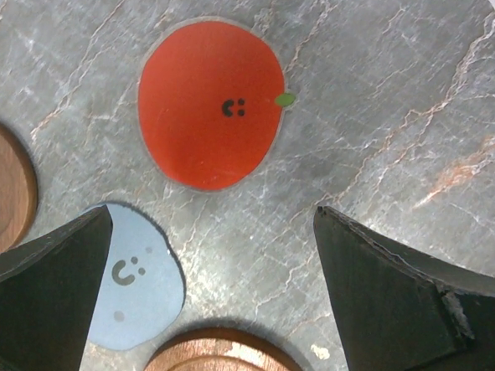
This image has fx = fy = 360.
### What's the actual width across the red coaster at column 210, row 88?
About 7.7cm.

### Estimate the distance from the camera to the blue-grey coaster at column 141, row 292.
About 20.9cm.

